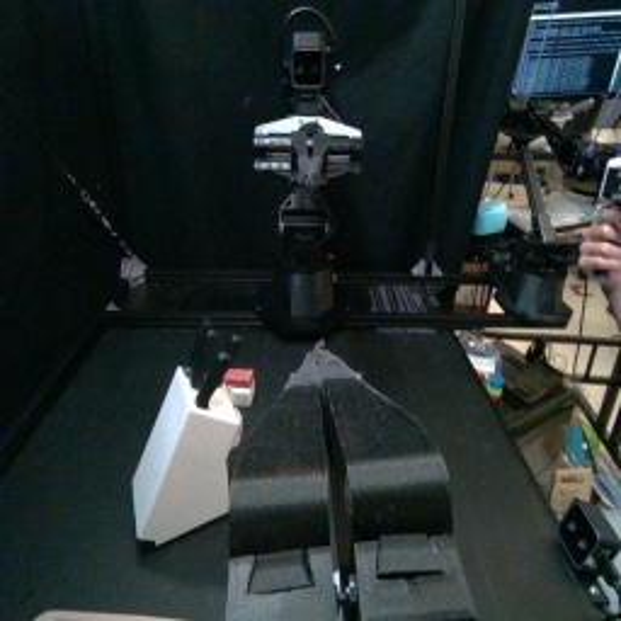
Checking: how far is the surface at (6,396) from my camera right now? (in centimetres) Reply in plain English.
About 53.7 centimetres from the camera.
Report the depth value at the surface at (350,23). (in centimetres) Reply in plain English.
Estimated at 73.7 centimetres.
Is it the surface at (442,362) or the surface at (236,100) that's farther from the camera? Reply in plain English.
My answer is the surface at (236,100).
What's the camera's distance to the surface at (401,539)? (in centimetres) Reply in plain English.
Estimated at 7.1 centimetres.
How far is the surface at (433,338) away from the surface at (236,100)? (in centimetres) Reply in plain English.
About 53.7 centimetres apart.
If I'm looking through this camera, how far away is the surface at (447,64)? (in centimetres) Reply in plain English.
About 75.3 centimetres from the camera.
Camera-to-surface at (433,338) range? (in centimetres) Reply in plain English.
Its depth is about 71.5 centimetres.
